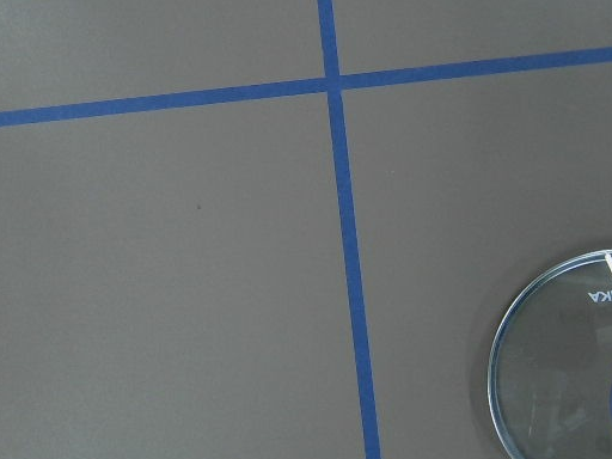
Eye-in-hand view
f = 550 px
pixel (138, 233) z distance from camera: 37.9 centimetres
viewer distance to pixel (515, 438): 37.1 centimetres
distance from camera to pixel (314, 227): 37.8 centimetres
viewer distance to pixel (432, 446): 37.8 centimetres
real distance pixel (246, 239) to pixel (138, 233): 7.5 centimetres
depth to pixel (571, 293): 37.4 centimetres
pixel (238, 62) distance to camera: 37.7 centimetres
